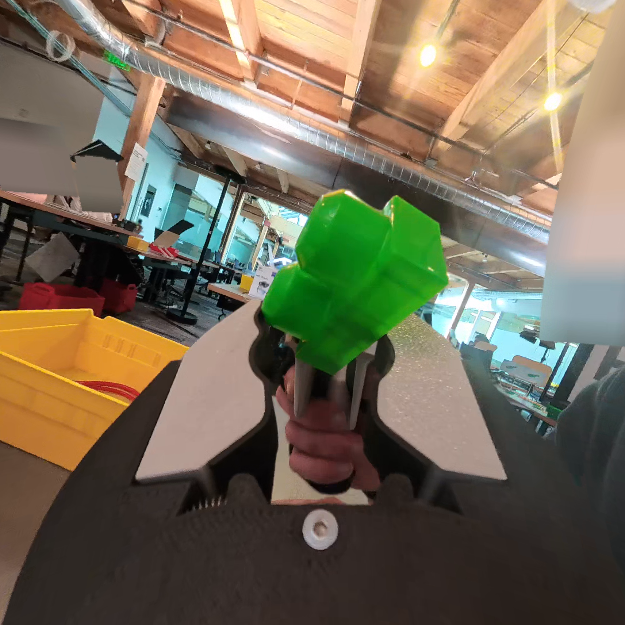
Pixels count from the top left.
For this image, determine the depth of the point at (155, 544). I'd estimate 4.7 cm.
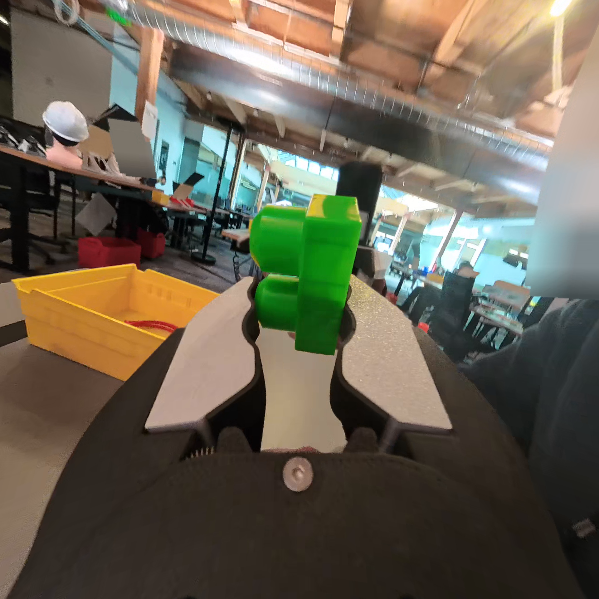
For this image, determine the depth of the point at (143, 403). I'd estimate 6.6 cm.
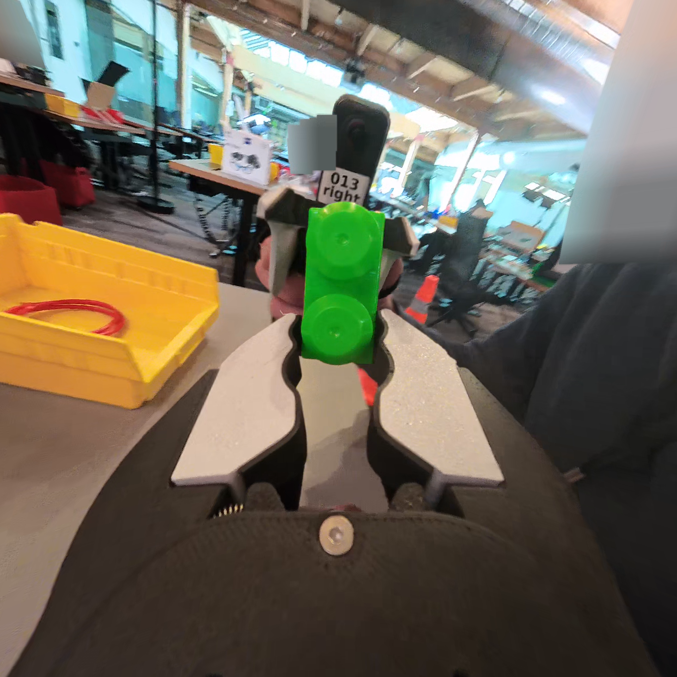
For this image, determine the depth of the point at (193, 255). I'd estimate 246.2 cm.
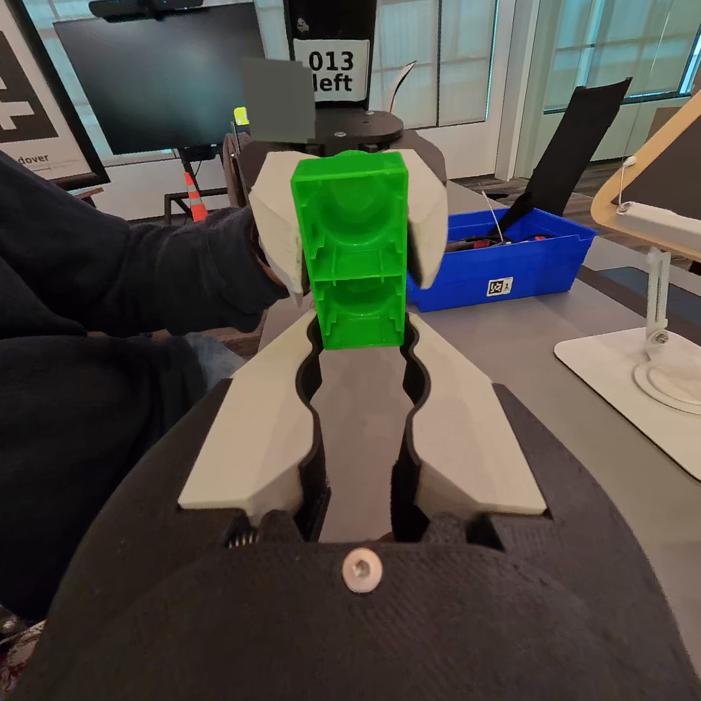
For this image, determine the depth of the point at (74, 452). I'd estimate 26.2 cm.
